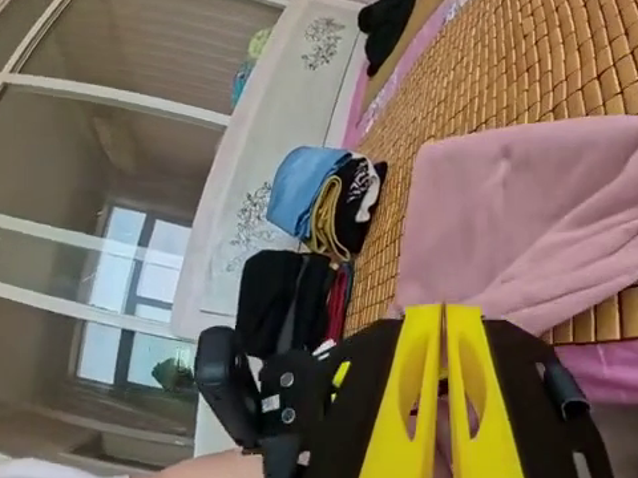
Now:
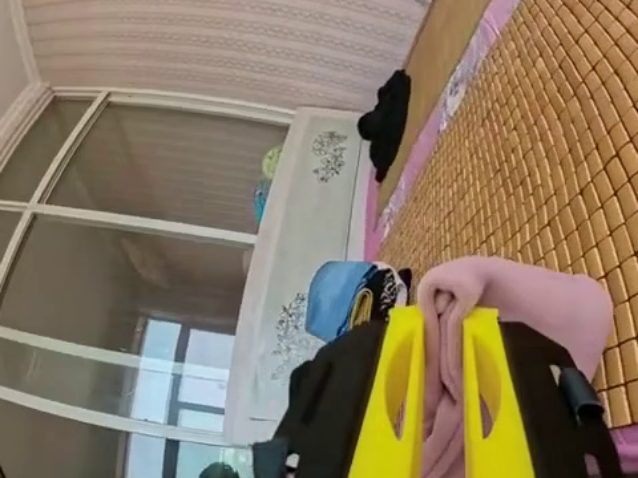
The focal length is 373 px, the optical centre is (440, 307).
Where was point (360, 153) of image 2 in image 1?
[356, 45]
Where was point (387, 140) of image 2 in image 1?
[387, 33]
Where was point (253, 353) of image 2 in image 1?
[210, 242]
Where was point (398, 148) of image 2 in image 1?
[397, 41]
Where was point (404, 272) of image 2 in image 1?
[380, 166]
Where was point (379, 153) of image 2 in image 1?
[376, 47]
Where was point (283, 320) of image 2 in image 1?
[246, 209]
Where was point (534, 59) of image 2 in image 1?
out of view
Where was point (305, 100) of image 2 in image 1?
out of view
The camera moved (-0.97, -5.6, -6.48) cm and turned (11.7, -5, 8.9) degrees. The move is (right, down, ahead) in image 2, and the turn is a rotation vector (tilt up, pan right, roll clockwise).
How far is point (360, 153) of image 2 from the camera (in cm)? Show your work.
Same point in image 1: (356, 45)
Lens distortion: too large to triangulate
Depth ≈ 189.8 cm
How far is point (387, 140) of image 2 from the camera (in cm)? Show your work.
Same point in image 1: (387, 33)
Lens distortion: too large to triangulate
Depth ≈ 157.4 cm
